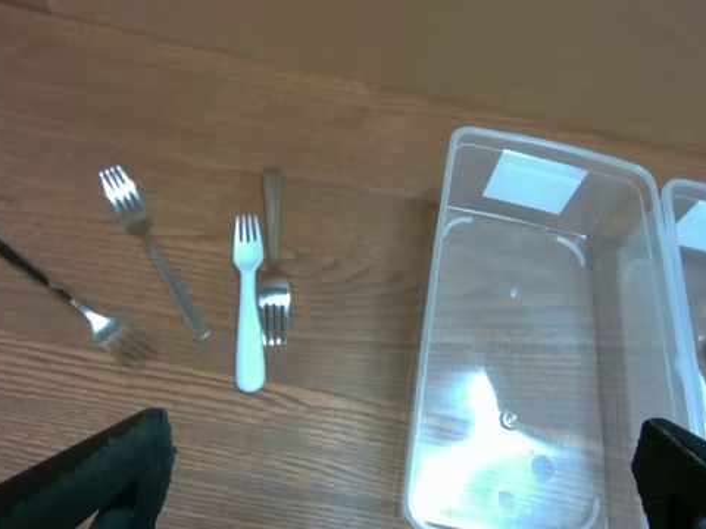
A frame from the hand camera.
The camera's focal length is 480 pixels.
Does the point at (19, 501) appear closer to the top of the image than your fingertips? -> Nope
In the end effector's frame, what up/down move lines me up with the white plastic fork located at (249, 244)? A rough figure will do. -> Down: 10 centimeters
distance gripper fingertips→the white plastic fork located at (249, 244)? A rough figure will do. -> 36 centimeters
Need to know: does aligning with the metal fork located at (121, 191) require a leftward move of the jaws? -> Yep
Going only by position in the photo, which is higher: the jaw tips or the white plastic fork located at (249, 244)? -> The white plastic fork located at (249, 244)
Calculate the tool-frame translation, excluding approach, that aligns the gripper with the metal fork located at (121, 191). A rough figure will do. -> Left: 26 centimeters, down: 6 centimeters
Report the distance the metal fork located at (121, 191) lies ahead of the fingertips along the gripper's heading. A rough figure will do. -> 34 centimeters
